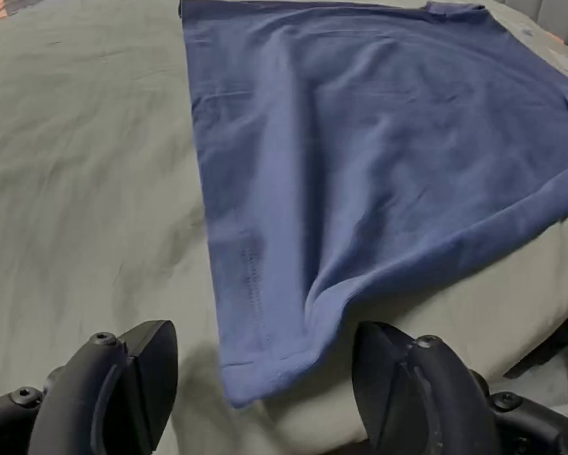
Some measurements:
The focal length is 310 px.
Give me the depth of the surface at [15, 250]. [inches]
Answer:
It's 5.2 inches away.
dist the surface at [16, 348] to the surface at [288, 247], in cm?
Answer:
My estimate is 14.0 centimetres.
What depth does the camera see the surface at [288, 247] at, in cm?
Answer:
Estimated at 14.7 centimetres.
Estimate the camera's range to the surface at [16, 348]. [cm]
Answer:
I'd estimate 10.2 centimetres.
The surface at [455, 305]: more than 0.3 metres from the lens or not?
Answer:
no
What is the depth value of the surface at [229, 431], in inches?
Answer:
Its depth is about 4.0 inches.
